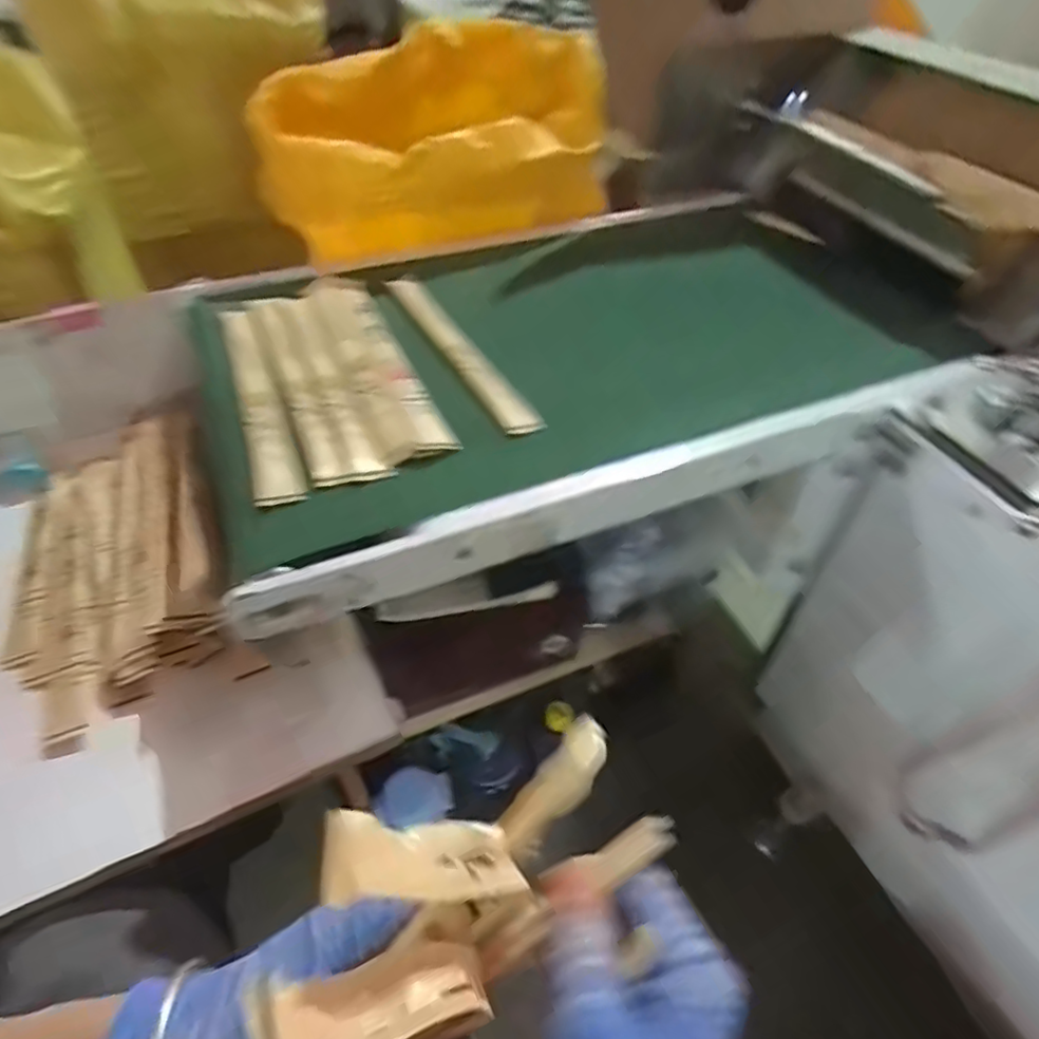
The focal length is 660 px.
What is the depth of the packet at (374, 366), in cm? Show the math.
Edges: (320, 279), (428, 456)
Actual size ≈ 18.9 cm
Size in pixels = √((428 - 320)² + (456 - 279)²) = 207 px
Distance = focal length · actual size / size in pixels = 660 · 18.9 / 207 = 60.3 cm
